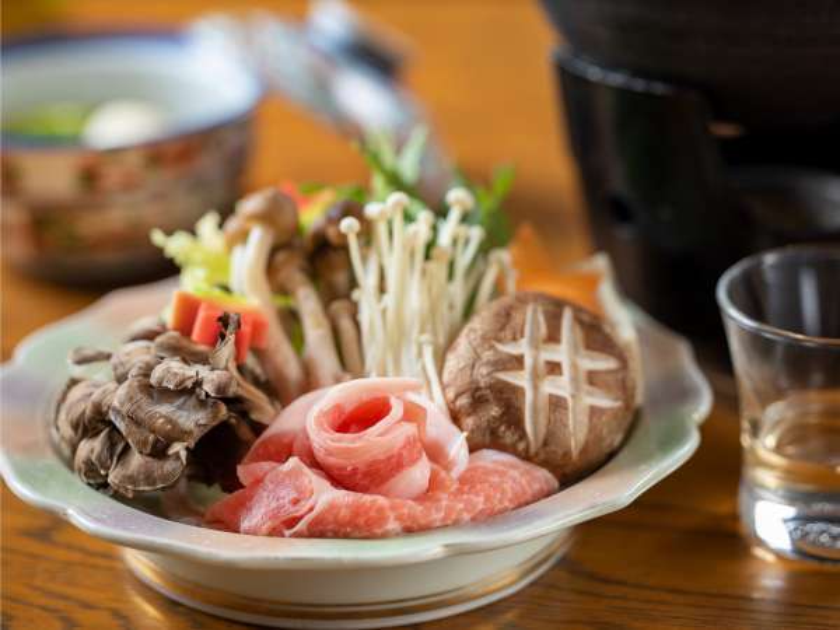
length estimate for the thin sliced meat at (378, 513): 96 mm
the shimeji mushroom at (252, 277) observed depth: 589 mm
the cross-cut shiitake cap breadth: 57 mm
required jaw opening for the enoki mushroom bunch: 51 mm
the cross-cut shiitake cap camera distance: 542 mm
